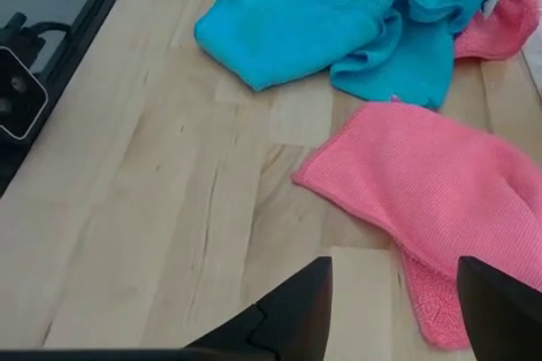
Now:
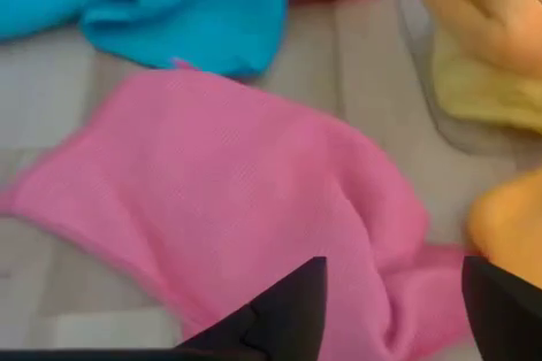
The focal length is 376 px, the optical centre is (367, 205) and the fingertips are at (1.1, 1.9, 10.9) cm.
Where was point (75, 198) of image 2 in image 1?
[337, 177]
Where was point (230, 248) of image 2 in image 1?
[441, 214]
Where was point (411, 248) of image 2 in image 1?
out of view
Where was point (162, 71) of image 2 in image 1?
[382, 102]
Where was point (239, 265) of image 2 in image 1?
[448, 225]
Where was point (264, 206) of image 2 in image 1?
[460, 190]
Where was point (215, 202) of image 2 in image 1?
[428, 185]
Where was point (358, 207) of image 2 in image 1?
[522, 196]
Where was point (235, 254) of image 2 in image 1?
[445, 218]
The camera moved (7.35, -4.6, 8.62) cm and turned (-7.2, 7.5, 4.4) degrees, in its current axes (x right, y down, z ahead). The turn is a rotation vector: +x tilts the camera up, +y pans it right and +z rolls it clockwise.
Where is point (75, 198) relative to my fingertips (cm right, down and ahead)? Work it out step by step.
Same point in image 1: (337, 177)
Lens distortion: small
With the camera's turn undone = (337, 177) rotated by (7.2, -7.5, -4.4) degrees = (282, 132)
Shift in x = 282 - 75 = 207 px
Pixels from centre = 282 - 367 = -85 px
Depth = (focal length * move right - pixels from centre * move ahead) / shift = (376 * 7.35 - (-85) * 8.62) / 207 = (2763.6 - (-732.7)) / 207 = 3496.3 / 207 = 16.9 cm
Right of the camera: about -13.3 cm
Down from the camera: about -0.3 cm
From the fingertips = (right, down, depth) - fingertips = (-13.3, -0.3, 16.9) - (1.1, 1.9, 10.9) = (-14.4, -2.2, 6.0) cm
Between the fingers? no
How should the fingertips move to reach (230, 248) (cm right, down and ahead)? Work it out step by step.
Same point in image 1: (441, 214)
Lens distortion: small
With the camera's turn undone = (441, 214) rotated by (7.2, -7.5, -4.4) degrees = (390, 163)
Shift in x = 390 - 230 = 160 px
Pixels from centre = 390 - 367 = 23 px
Depth = (focal length * move right - pixels from centre * move ahead) / shift = (376 * 7.35 - 23 * 8.62) / 160 = (2763.6 - 198.26) / 160 = 2565.34 / 160 = 16.0 cm
Right of the camera = (x - centre x) * depth / focal length = (230 - 367) * 16.0 / 376 = -5.8 cm
Down from the camera = (y - centre y) * depth / focal length = (248 - 205) * 16.0 / 376 = 1.8 cm
From the fingertips = (right, down, depth) - fingertips = (-5.8, 1.8, 16.0) - (1.1, 1.9, 10.9) = (-6.9, -0.1, 5.1) cm
Between the fingers? no
